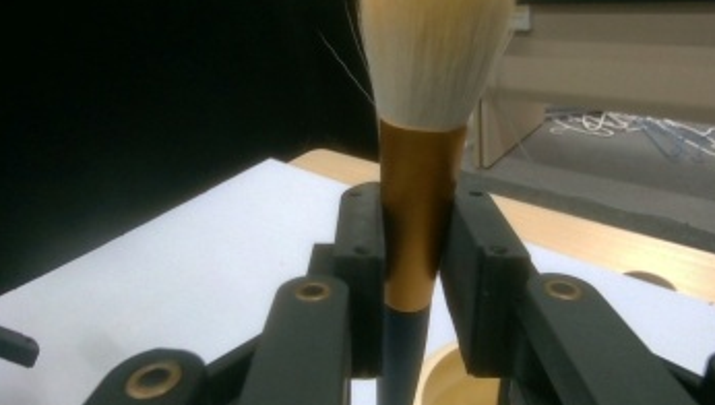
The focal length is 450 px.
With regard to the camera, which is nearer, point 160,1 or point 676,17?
point 160,1

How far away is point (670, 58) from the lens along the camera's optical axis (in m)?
1.35

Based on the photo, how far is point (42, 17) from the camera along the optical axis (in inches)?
36.42

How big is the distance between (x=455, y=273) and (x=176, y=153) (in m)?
1.21

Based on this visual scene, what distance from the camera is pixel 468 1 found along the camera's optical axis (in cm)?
6.7

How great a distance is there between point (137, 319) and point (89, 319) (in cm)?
5.2

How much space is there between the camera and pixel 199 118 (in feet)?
3.95

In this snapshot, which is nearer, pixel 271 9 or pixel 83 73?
pixel 83 73

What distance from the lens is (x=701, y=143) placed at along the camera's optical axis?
1955mm

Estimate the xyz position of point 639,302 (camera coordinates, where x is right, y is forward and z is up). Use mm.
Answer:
(239, 376, -85)

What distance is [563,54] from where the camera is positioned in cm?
153.9

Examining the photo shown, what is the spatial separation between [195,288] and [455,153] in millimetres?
448

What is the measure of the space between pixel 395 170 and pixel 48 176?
1.14 metres

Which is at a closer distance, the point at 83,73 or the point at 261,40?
the point at 83,73

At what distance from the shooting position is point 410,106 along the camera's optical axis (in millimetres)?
79

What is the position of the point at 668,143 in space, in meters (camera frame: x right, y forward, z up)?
(1.422, 1.995, 0.269)

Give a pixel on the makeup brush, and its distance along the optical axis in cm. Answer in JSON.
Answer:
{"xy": [426, 116], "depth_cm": 7.9}

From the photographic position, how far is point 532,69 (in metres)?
1.64
